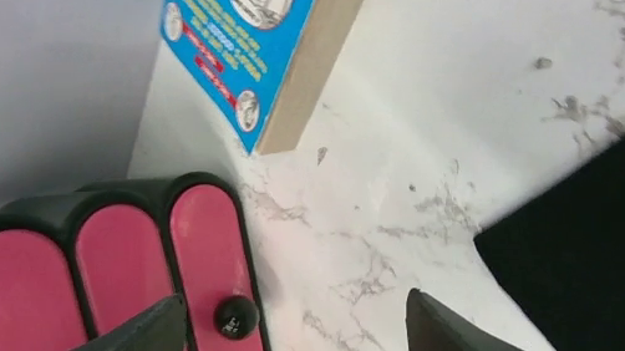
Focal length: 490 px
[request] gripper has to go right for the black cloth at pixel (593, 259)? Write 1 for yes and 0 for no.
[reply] 1
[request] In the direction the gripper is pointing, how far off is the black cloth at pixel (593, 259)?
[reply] 1.3 in
